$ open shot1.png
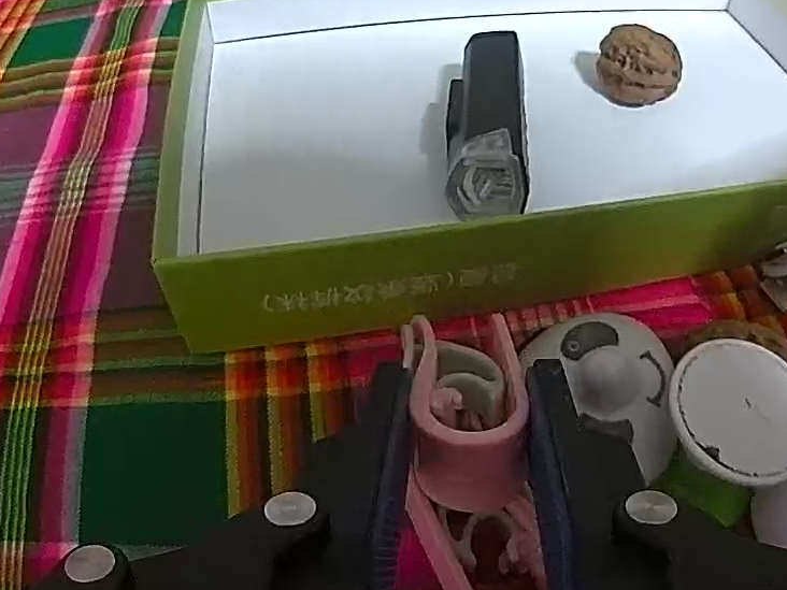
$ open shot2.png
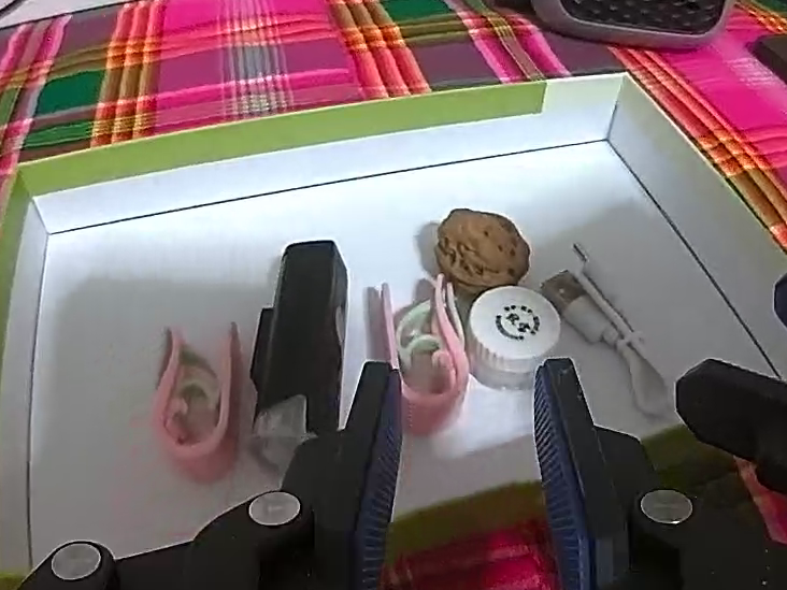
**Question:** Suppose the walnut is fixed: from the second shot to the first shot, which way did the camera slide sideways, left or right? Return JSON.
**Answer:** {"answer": "left"}

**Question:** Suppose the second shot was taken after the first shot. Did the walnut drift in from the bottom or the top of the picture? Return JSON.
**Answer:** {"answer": "the top"}

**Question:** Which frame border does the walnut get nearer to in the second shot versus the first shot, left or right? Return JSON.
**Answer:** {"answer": "left"}

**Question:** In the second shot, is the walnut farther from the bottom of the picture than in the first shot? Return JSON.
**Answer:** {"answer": "no"}

